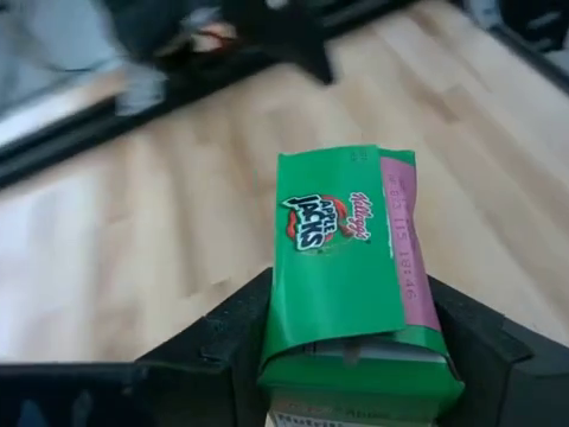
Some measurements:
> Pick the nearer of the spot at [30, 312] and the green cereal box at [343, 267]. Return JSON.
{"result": "green cereal box at [343, 267]"}
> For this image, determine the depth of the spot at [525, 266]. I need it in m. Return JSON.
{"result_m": 0.28}
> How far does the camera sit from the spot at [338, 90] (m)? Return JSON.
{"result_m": 0.45}
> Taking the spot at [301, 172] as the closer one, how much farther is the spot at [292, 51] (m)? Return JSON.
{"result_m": 0.14}
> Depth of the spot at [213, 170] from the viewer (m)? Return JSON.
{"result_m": 0.44}
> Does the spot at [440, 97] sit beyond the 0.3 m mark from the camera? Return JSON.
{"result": true}
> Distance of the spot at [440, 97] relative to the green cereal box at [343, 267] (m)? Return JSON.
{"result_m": 0.37}
